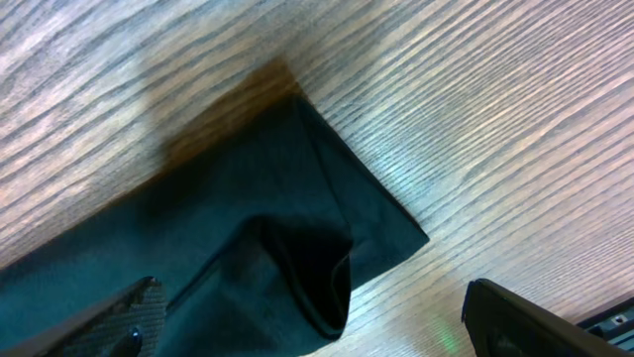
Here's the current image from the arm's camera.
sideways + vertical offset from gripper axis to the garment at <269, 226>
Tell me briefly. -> Move 23 mm to the left and 22 mm down.
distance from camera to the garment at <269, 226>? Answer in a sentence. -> The distance from the camera to the garment at <269, 226> is 168 mm.
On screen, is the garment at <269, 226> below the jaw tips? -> No.
